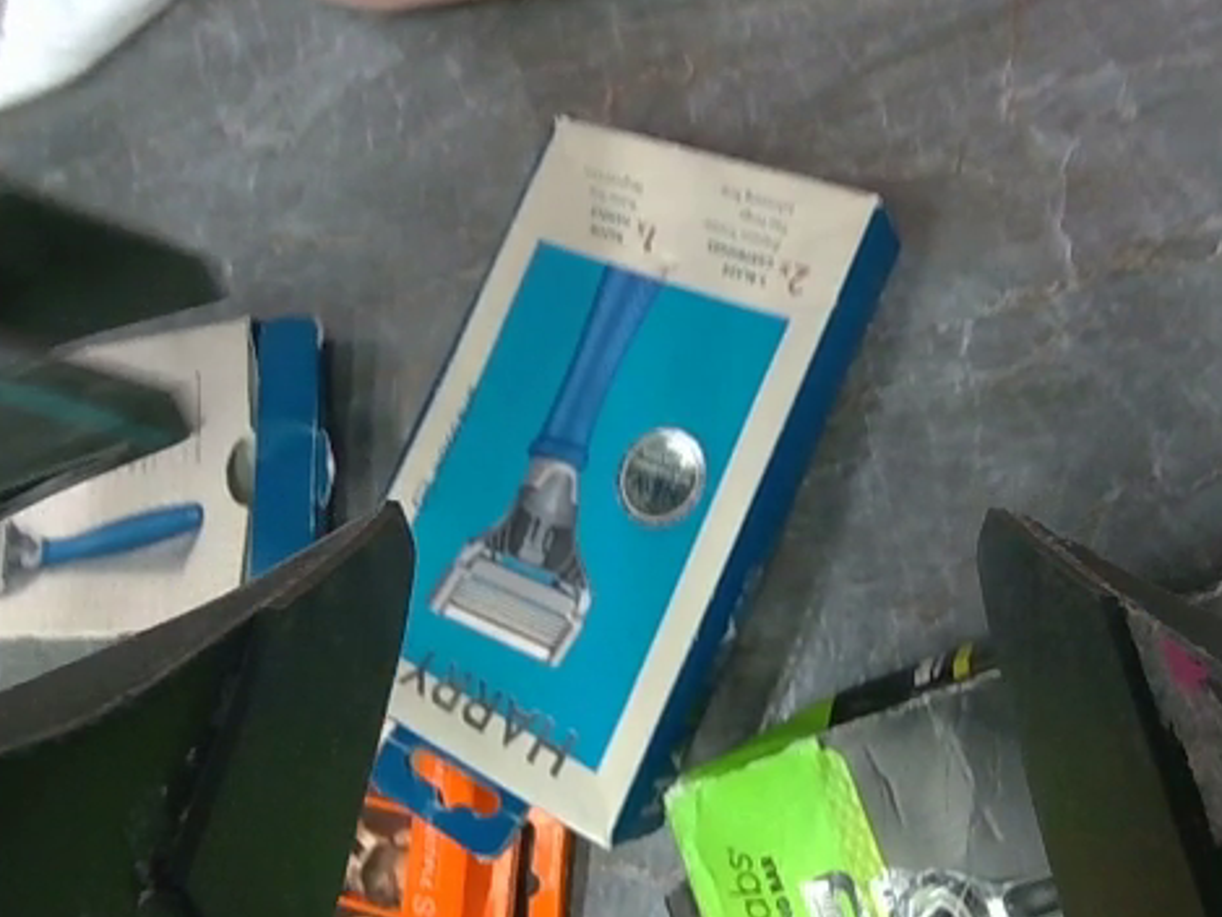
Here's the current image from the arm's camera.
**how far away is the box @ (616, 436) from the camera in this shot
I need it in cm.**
around 29.4 cm

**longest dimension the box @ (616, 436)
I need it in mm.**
around 188 mm

